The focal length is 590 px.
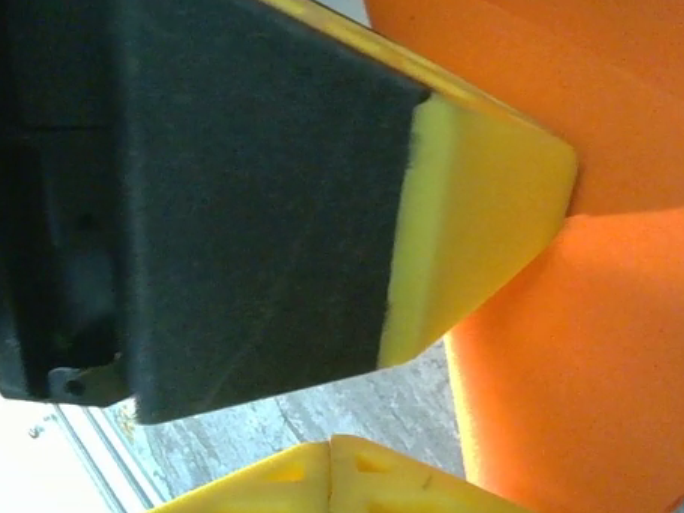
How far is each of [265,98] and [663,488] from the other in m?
0.08

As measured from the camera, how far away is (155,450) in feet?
0.75

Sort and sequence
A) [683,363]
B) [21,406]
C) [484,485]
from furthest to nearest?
[21,406]
[484,485]
[683,363]

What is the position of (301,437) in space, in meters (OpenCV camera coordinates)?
(-0.011, 0.048, 0.158)

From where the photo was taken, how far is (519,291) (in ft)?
0.33

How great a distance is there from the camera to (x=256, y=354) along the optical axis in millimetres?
73

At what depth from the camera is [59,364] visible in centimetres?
8.2

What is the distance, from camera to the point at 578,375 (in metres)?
0.10

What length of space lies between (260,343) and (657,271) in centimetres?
5.8

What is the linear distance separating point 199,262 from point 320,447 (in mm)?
37

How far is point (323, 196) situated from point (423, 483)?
0.04m

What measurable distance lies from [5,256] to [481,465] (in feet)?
0.30

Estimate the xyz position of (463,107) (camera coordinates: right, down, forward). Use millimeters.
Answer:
(13, -16, 63)

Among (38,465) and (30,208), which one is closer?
(30,208)

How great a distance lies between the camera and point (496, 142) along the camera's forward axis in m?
0.07

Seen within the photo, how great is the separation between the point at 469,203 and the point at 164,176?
35 millimetres

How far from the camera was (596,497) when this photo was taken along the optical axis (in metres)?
0.10

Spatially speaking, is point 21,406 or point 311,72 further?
point 21,406

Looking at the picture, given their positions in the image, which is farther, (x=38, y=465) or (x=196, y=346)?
(x=38, y=465)

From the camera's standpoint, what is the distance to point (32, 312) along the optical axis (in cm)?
7.7

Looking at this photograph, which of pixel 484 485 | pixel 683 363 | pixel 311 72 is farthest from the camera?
pixel 484 485

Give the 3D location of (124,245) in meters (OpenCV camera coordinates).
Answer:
(-0.025, -0.001, 0.067)

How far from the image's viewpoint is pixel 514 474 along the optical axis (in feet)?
0.36
